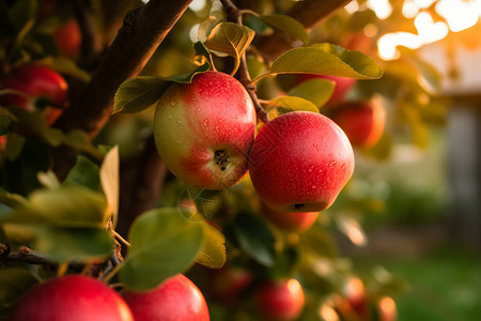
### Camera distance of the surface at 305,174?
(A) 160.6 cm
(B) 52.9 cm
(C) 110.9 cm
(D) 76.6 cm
B

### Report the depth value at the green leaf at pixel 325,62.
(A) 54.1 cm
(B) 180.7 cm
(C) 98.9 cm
A

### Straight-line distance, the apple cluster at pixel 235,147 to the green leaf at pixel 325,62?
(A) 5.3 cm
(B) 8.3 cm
B

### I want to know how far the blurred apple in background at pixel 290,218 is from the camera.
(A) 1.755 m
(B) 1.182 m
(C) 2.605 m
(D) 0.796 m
D

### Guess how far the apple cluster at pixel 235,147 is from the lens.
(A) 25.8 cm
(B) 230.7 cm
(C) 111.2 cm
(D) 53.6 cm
D

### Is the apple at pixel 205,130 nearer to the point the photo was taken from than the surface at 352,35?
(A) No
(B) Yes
B

